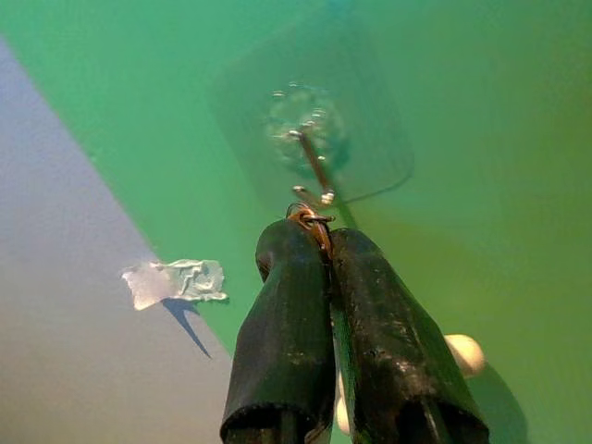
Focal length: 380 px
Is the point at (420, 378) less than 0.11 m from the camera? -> yes
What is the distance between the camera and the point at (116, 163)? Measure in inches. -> 6.2 in
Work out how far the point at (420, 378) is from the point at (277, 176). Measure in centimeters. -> 8.7 cm
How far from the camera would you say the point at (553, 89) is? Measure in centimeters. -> 9.3 cm
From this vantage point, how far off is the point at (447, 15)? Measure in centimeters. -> 9.2 cm
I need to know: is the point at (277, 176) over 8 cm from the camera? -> yes
